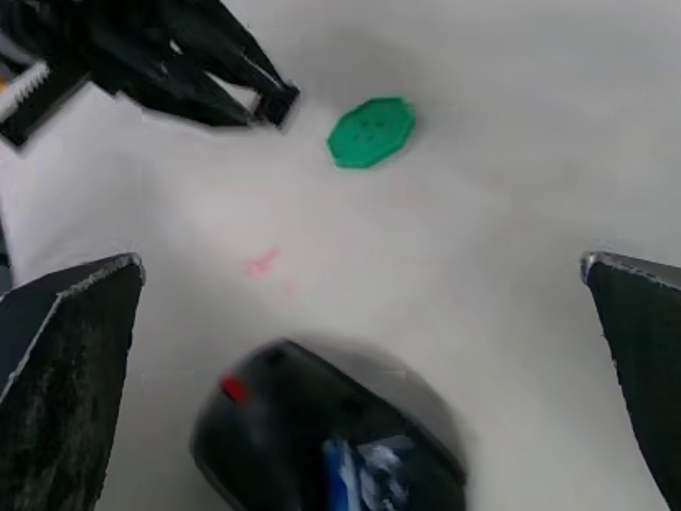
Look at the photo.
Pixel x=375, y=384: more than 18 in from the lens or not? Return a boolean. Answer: false
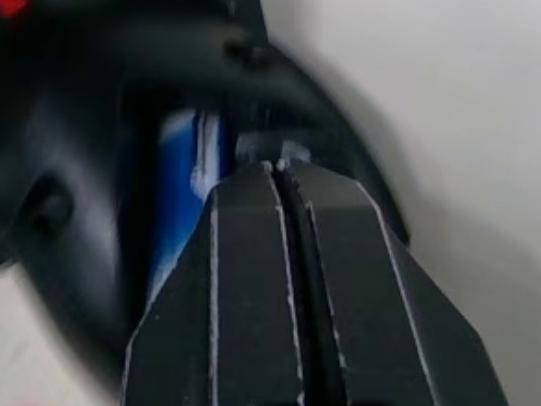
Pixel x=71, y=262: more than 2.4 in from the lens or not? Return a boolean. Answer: true
